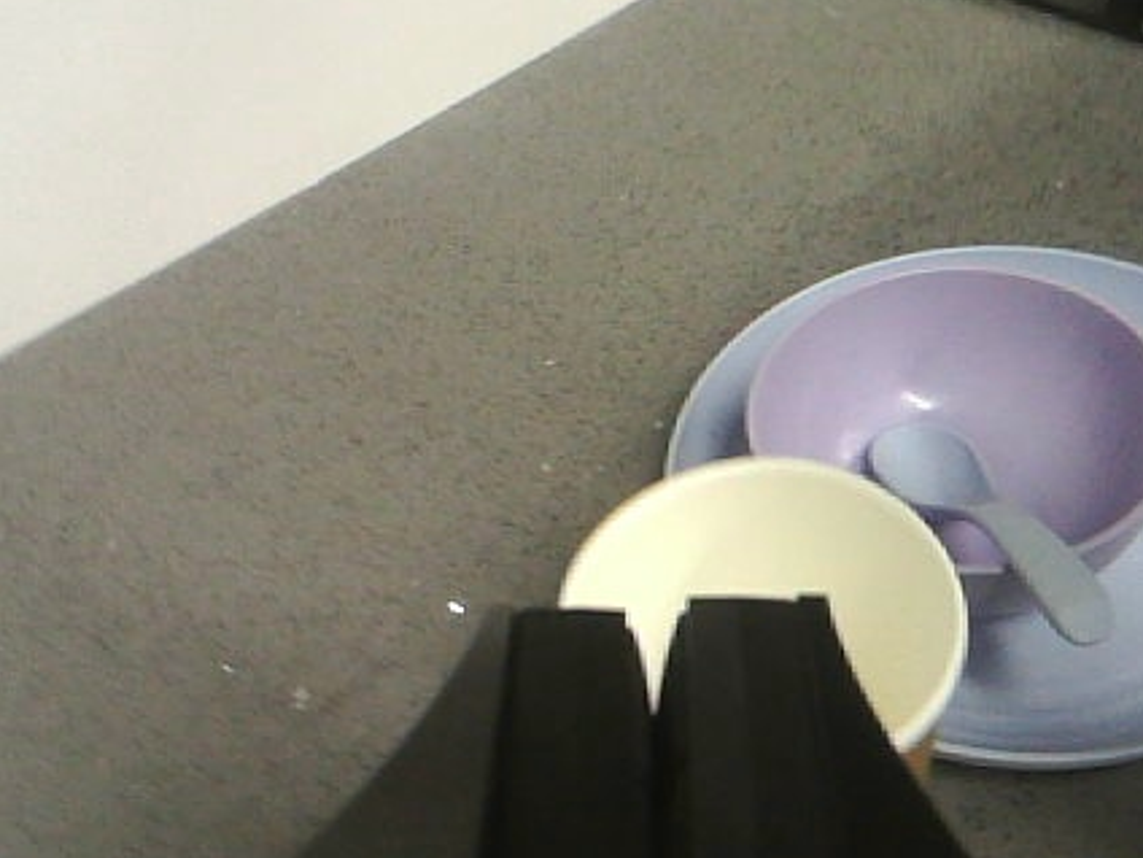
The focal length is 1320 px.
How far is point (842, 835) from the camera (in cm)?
8.5
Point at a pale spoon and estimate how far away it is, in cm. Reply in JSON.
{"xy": [993, 522], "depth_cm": 39.2}
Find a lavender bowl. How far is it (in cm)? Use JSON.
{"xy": [1009, 373], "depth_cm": 47.9}
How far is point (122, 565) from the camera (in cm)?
51.4
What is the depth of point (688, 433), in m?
0.48
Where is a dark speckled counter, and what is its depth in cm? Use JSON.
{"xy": [365, 387], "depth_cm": 56.9}
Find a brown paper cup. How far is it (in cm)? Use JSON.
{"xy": [766, 559], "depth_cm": 34.4}
